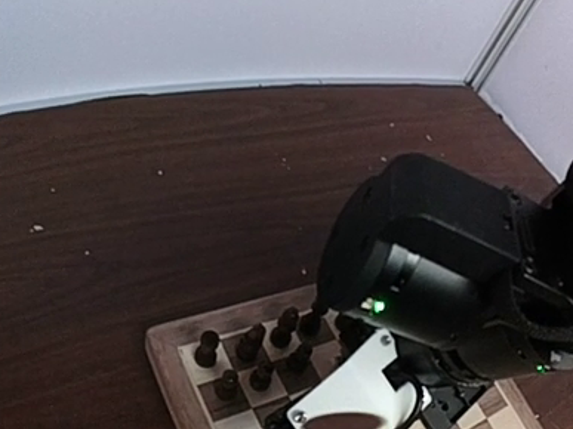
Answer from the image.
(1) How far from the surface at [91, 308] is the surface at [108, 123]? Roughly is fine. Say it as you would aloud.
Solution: twenty-three centimetres
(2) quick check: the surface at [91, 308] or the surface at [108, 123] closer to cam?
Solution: the surface at [91, 308]
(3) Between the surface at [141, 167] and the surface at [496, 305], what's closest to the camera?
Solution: the surface at [496, 305]
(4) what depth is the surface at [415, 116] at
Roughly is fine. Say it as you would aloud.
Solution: seventy-two centimetres
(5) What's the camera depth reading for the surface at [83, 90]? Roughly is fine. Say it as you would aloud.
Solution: fifty-six centimetres
